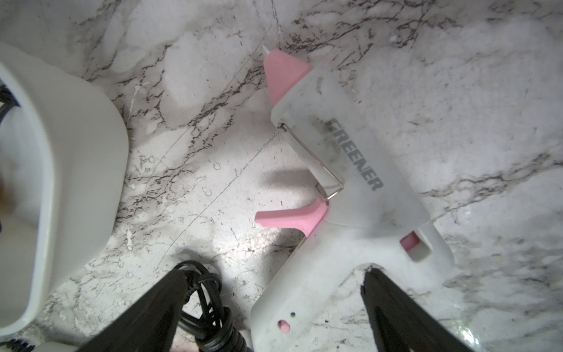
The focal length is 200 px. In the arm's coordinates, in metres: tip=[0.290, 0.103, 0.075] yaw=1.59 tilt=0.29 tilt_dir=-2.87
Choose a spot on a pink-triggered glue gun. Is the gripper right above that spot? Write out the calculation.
Pink-triggered glue gun: pixel (366, 221)
Going straight down, the gripper lands at: (281, 221)
Gap right in the picture ~ 0.050 m
Gap up in the picture ~ 0.020 m
Picture right, in the arm's axes = (cos(yaw), sin(yaw)) = (cos(1.59), sin(1.59)) = (-0.019, 1.000)
Picture up, in the arm's axes = (-sin(yaw), cos(yaw)) = (-1.000, -0.019)
Move = gap right * picture right + gap up * picture up = 0.050 * (-0.019, 1.000) + 0.020 * (-1.000, -0.019) = (-0.021, 0.050) m
Goal = tip + move = (0.290, 0.103) + (-0.021, 0.050) = (0.269, 0.153) m
Distance to move = sqrt((-0.021)**2 + 0.050**2) = 0.054 m
Lined up (within 0.02 m)? 0.054 >= 0.02, so no
